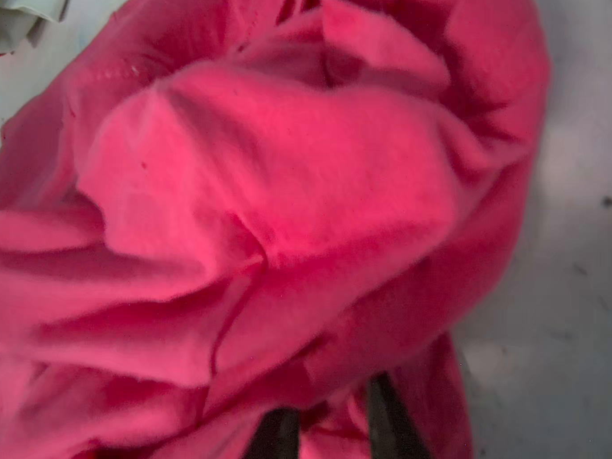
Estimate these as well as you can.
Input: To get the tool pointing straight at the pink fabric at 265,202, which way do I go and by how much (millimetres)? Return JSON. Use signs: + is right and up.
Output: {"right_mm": -15, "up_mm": 53}
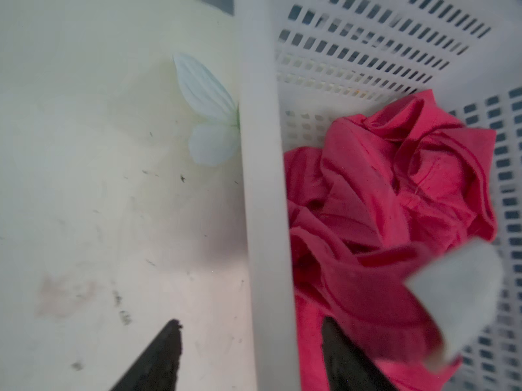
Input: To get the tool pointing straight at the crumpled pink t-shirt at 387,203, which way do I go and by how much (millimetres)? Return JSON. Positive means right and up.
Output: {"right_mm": 95, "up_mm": 22}
